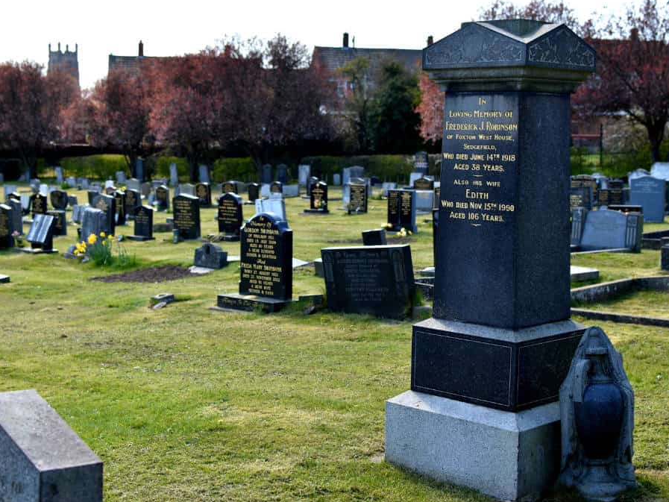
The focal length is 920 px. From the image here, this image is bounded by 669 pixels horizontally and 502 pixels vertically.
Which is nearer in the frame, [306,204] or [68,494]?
[68,494]

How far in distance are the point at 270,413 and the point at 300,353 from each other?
248 cm

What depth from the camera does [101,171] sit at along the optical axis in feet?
196

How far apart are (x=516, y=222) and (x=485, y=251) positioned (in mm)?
317

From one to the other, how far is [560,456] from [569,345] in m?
0.78

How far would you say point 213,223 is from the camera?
28.0m

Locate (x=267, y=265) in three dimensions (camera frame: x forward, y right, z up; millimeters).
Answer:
(13405, -974, -216)

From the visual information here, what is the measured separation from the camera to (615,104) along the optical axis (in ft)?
141

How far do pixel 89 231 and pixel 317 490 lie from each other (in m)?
16.1

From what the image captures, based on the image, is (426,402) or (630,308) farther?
(630,308)

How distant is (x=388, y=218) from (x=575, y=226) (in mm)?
6212

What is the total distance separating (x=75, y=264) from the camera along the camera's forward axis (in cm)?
1985

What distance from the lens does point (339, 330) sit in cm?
1169

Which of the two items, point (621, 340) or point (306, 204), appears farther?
point (306, 204)

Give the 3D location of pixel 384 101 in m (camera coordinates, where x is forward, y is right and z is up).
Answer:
(57.50, 3.11, 9.33)

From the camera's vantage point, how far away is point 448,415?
642 cm

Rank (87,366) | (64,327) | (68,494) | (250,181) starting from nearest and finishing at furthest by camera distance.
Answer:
(68,494)
(87,366)
(64,327)
(250,181)

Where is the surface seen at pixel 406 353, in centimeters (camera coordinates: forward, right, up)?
(1030, 81, -114)

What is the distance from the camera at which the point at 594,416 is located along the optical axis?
6.06m

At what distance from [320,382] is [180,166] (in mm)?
49729

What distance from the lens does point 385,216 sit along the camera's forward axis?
2977 cm

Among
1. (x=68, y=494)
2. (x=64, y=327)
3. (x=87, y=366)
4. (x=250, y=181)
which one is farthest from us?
(x=250, y=181)

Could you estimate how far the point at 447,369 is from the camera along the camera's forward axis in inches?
260
